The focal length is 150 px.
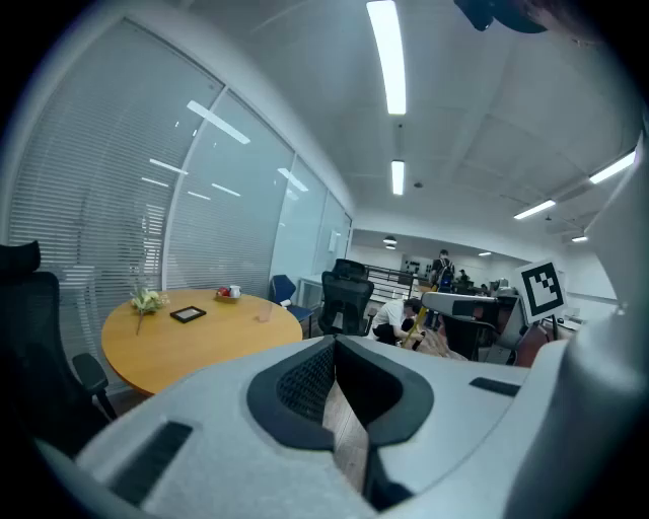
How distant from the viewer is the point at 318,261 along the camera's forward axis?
2.956 meters

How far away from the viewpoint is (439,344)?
2.118m

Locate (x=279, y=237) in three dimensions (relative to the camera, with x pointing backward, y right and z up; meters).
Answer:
(-1.811, -0.593, 0.276)

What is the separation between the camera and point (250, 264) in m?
1.485

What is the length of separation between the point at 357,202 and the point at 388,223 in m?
1.168

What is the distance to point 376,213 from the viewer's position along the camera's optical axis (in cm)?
438.7

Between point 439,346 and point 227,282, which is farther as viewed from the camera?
point 439,346

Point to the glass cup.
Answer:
(262, 316)

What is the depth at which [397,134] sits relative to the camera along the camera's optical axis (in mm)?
2302

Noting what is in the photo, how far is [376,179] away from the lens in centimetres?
359.9

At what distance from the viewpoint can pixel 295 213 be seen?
2011 mm

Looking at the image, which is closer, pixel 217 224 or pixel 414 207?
pixel 217 224

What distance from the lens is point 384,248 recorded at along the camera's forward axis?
17.259 feet

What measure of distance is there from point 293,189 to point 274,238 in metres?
0.711

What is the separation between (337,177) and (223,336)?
10.642 feet

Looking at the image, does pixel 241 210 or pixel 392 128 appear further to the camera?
pixel 392 128

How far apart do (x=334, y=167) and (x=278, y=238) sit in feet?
6.504

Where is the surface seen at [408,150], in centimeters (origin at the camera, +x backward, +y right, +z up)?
(-263.3, 170.4, 234.0)
